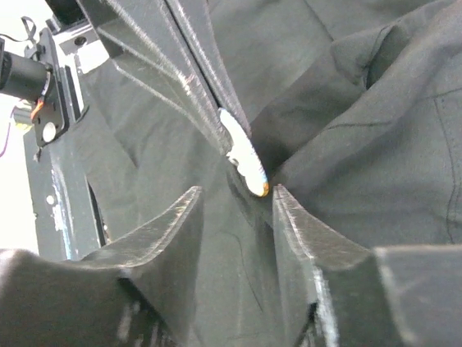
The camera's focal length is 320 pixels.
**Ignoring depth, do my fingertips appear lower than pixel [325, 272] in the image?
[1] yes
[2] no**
2

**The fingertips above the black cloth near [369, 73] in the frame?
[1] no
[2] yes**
1

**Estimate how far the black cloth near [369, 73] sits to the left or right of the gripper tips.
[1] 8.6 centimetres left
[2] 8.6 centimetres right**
2

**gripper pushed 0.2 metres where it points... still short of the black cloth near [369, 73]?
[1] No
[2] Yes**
1

